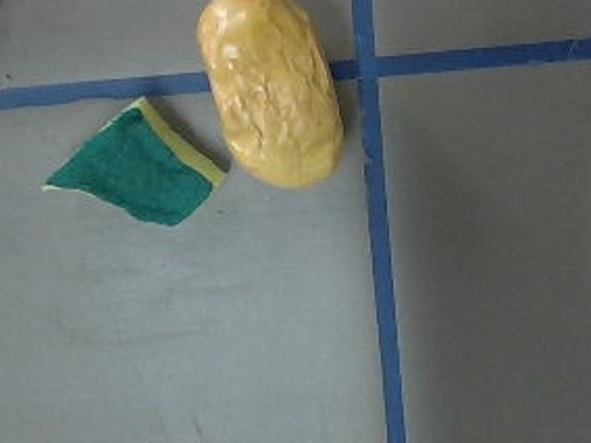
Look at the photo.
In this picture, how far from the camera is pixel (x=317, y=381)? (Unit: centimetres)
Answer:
about 48.3 cm
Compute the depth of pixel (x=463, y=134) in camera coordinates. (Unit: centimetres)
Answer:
about 46.2 cm
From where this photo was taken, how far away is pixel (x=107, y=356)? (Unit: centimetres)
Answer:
about 48.8 cm
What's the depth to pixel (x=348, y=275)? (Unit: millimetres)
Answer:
about 475 mm
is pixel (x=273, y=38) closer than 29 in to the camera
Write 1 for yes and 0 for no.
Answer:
1
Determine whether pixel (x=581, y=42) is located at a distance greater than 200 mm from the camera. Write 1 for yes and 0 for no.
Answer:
1
